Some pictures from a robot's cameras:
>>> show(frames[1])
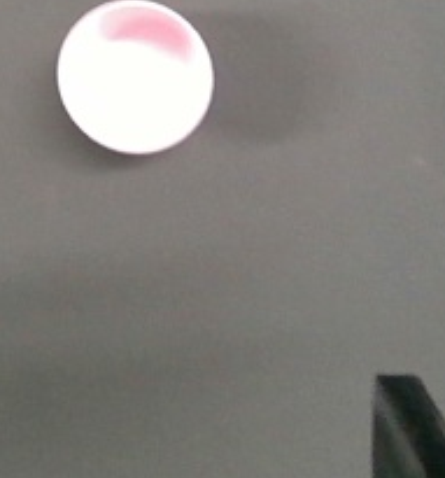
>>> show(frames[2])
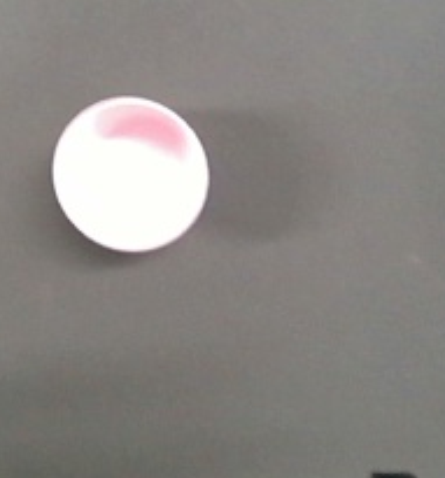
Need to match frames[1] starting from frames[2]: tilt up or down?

Down.

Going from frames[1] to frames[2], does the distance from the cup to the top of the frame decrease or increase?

Increase.

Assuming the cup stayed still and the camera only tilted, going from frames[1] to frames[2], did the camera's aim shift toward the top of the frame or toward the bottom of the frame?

Toward the top of the frame.

